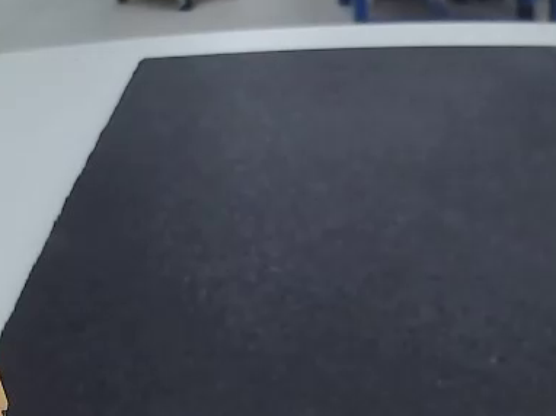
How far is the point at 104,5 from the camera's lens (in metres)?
4.770

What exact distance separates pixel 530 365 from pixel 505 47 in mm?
617

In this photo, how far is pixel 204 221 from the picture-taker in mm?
581

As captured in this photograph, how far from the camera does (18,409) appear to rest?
403mm

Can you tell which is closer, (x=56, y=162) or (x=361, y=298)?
(x=361, y=298)

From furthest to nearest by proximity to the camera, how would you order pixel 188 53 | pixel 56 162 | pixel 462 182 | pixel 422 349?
pixel 188 53 → pixel 56 162 → pixel 462 182 → pixel 422 349

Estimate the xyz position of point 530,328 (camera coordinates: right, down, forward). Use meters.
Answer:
(0.146, 0.069, 0.443)

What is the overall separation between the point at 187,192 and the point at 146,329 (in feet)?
0.588

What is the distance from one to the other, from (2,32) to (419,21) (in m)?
2.419

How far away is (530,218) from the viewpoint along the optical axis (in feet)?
1.824

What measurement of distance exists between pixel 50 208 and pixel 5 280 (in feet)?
0.342

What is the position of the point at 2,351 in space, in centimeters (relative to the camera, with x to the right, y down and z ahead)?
(-16.7, 8.6, 45.1)

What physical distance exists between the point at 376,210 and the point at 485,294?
0.129m

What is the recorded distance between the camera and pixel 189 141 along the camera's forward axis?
2.361 ft

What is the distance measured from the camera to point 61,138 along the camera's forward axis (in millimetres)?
755

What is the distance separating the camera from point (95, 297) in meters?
0.501

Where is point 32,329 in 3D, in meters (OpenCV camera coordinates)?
(-0.152, 0.074, 0.471)

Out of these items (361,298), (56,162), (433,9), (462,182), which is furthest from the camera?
(433,9)

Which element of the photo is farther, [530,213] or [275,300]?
[530,213]

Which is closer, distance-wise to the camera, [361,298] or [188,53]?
[361,298]

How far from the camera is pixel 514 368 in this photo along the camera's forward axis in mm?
412

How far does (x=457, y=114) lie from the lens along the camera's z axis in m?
0.745

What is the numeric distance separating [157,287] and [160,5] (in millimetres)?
4396
